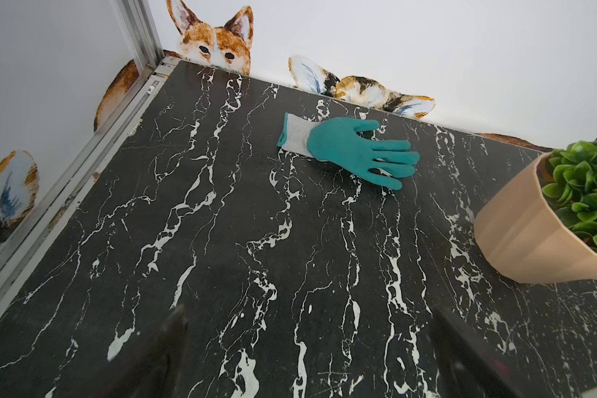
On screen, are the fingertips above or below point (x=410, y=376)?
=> Above.
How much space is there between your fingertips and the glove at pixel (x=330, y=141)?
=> 31 cm.
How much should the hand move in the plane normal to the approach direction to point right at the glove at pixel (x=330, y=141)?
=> Right: 3 cm, down: 4 cm.
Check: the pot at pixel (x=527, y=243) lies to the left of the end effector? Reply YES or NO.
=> NO.
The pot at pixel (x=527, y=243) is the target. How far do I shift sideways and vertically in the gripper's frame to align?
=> Right: 25 cm, down: 10 cm.
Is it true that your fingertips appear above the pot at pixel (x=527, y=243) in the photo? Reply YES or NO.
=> NO.
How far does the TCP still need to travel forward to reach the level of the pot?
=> 16 cm.
